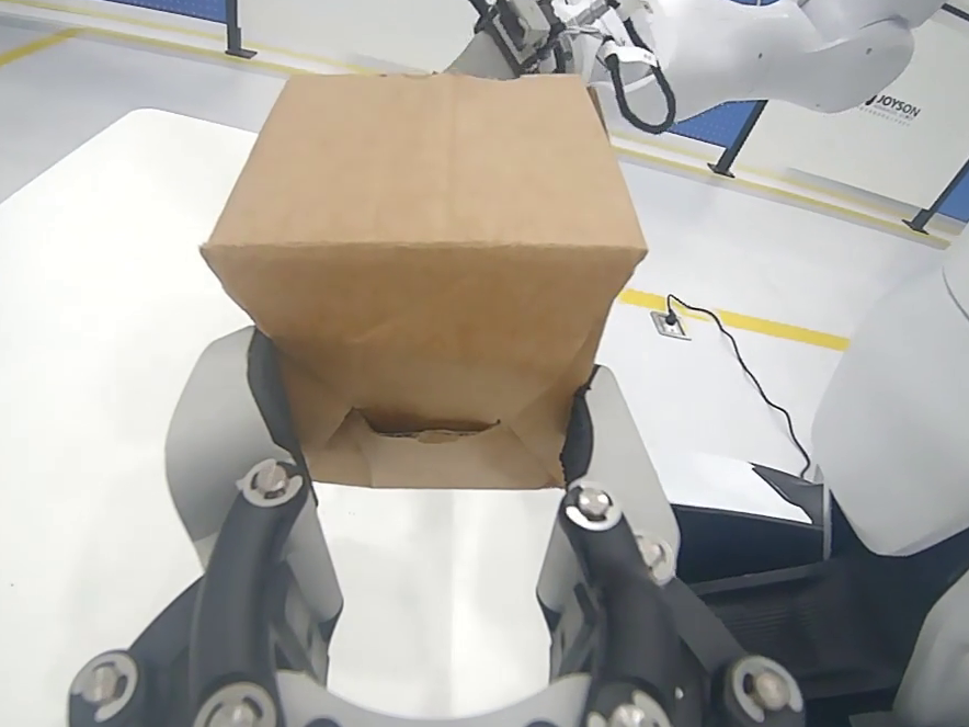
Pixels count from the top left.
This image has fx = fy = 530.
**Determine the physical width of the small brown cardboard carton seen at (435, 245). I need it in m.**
0.071

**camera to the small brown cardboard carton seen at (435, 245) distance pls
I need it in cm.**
8.6

